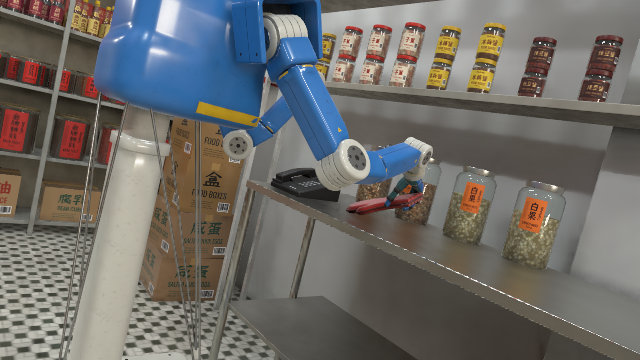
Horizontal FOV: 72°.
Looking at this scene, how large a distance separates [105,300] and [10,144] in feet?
7.835

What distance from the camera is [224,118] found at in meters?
1.048

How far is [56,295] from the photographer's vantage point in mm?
2284

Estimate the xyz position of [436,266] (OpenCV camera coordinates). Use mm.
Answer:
(276, 205, 1047)

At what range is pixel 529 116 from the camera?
1.497m

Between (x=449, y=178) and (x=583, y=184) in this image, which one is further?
(x=449, y=178)

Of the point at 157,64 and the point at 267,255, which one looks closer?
the point at 157,64

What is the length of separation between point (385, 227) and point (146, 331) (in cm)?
141.9

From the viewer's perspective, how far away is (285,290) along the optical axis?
8.528ft

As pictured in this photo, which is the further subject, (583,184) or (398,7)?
(398,7)

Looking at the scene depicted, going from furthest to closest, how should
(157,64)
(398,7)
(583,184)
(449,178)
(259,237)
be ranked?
(259,237), (398,7), (449,178), (583,184), (157,64)

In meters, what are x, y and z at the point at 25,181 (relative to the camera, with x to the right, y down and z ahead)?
(-2.166, 0.011, 3.252)

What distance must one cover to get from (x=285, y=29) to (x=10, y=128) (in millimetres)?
2677

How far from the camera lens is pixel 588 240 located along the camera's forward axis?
1.330m

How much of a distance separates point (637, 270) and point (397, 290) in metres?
0.960

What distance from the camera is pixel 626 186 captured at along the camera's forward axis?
1.274 meters

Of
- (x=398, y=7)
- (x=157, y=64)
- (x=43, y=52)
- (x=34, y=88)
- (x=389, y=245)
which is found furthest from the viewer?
(x=43, y=52)

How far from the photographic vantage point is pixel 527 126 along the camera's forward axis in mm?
1636

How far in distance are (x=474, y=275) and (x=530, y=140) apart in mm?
821

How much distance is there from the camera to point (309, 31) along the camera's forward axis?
3.405 feet

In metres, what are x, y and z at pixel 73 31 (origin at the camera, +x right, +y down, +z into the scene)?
(-1.633, -0.984, 2.929)

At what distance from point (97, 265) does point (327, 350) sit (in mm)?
862

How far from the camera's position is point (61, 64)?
2.906 metres
